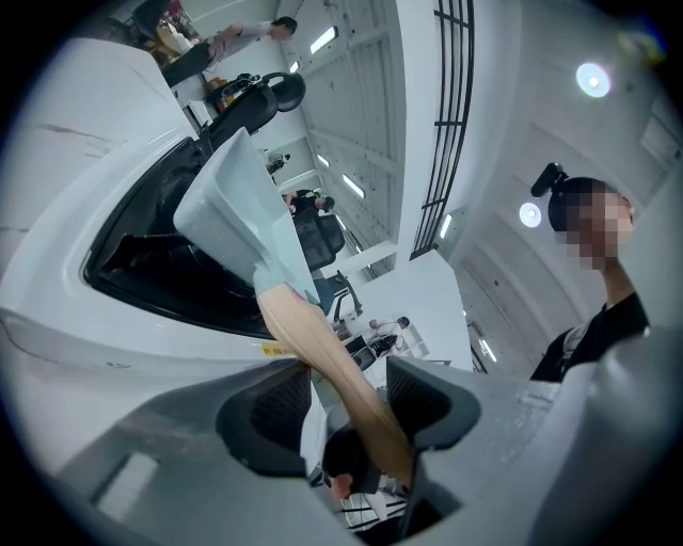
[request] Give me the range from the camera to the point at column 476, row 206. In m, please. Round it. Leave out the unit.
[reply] 3.2
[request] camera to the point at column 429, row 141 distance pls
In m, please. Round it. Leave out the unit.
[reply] 1.6
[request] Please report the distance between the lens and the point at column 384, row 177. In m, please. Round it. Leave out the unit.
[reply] 2.8
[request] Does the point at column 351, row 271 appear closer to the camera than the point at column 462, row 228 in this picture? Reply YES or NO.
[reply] YES
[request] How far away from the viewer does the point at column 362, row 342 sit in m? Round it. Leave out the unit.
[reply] 2.7
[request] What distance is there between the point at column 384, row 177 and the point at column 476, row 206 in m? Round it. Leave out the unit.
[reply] 2.6
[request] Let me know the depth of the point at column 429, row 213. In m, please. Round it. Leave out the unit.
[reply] 3.1
